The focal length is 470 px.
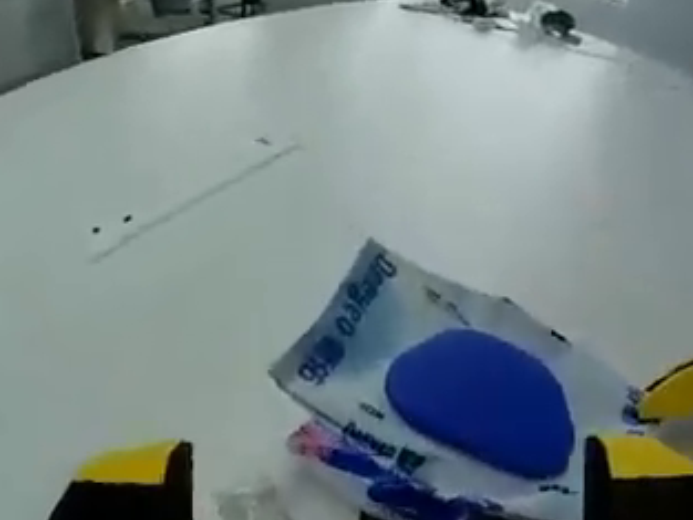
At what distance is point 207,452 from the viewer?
25.2 centimetres

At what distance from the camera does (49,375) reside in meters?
0.28

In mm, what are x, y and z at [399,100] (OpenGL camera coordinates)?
(79, 245, -687)

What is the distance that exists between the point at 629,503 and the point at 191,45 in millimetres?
1023

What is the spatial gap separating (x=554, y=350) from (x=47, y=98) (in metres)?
0.82

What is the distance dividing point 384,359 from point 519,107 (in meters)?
0.63

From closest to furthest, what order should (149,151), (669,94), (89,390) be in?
(89,390)
(149,151)
(669,94)

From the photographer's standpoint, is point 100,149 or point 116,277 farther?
point 100,149

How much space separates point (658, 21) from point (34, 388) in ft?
8.16

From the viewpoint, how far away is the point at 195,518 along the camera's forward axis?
220mm

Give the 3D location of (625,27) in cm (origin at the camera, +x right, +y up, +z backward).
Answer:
(133.1, 112.3, -175.8)

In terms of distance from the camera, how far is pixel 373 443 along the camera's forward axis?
215 millimetres

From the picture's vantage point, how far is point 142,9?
2.53 m

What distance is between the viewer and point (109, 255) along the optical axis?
37.2 centimetres

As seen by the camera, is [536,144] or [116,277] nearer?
[116,277]

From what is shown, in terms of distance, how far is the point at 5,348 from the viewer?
285mm

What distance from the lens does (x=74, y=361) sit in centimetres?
28.8

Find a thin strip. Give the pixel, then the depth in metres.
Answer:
(187, 189), 0.457 metres

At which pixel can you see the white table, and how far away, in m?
(1, 268), 0.346 m
